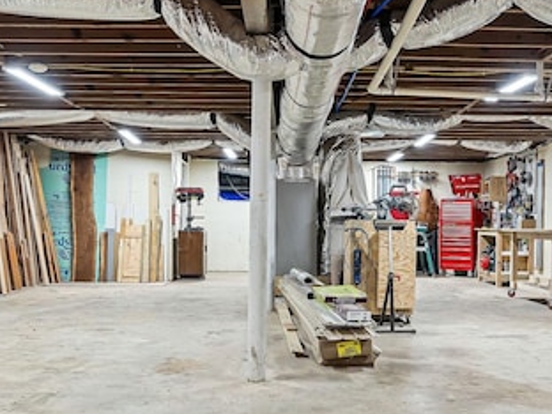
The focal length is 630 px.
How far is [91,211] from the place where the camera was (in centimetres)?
1093

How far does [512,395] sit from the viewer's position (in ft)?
11.9

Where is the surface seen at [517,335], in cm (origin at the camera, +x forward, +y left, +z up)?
(567, -221, -118)

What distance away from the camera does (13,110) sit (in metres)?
8.19

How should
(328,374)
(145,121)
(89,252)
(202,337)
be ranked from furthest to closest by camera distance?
(89,252) > (145,121) > (202,337) > (328,374)

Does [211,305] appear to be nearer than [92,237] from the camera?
Yes

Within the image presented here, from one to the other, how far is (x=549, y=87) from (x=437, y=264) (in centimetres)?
658

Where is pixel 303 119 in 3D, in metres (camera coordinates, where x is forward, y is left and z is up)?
(5.51, -0.24, 0.75)

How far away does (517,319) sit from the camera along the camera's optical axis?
21.8 feet

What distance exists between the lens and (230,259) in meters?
13.1

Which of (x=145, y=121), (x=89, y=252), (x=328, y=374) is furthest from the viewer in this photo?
(x=89, y=252)

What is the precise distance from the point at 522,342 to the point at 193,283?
6.17 meters

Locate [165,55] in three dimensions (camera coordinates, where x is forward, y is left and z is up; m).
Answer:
(5.44, 0.93, 1.26)

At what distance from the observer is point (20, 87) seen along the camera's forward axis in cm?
702

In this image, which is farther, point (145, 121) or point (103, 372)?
point (145, 121)

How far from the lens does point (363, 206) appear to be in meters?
7.76

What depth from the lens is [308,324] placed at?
15.8 ft

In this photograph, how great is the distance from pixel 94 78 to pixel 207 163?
6706 millimetres

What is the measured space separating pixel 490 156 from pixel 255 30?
926cm

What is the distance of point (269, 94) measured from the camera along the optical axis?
4.31 meters

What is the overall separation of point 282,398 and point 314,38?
1.97 m

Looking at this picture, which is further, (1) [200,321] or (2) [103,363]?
(1) [200,321]

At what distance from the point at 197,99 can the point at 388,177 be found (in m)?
6.73
